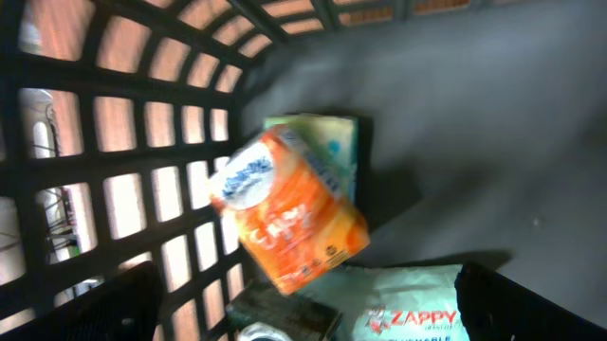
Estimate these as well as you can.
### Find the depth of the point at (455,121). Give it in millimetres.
~175 millimetres

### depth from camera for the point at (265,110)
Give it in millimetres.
~199 millimetres

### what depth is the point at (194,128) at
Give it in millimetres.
~164 millimetres

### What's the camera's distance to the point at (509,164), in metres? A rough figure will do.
~0.17 metres

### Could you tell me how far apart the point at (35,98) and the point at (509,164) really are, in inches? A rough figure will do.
~8 inches

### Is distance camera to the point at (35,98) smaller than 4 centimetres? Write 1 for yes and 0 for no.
0

